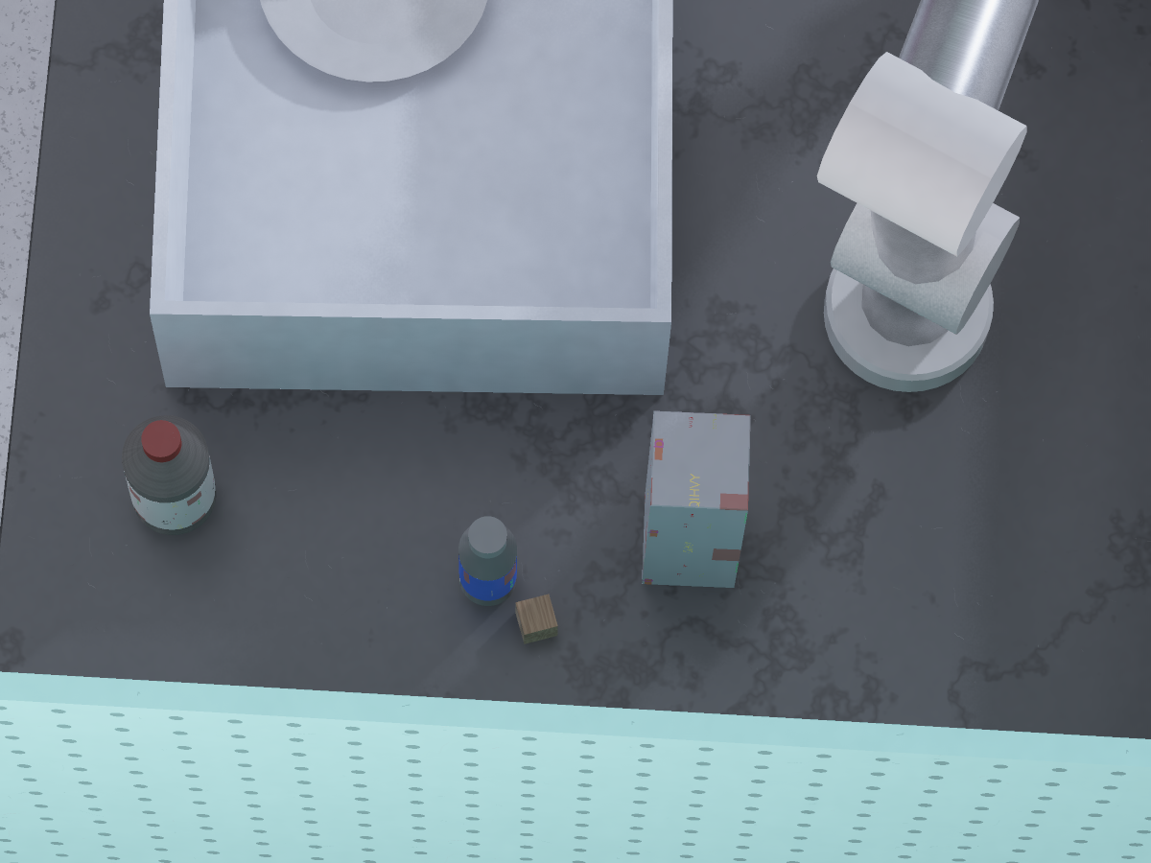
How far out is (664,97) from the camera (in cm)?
335.7

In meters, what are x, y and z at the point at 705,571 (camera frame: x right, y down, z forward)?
(0.102, 0.110, 3.368)

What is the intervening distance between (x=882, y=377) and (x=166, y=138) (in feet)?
1.972

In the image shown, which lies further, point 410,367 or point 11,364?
point 11,364

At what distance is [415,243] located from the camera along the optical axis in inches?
137.52

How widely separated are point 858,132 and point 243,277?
0.701 metres

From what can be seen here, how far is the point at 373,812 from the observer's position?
323.6 centimetres

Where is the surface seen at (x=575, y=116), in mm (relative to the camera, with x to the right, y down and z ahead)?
(0, -259, 3531)

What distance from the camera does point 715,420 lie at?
323.5cm

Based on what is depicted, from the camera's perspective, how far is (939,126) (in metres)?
2.958

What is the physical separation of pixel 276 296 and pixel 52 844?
475mm

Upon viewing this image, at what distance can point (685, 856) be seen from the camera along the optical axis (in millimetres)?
3316

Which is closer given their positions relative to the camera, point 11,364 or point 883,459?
point 883,459

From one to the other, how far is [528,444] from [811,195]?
0.316 metres

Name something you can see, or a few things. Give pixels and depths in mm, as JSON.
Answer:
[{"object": "block", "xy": [536, 618], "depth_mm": 3367}]

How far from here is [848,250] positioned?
3.300 meters

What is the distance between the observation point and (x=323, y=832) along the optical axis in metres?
3.307
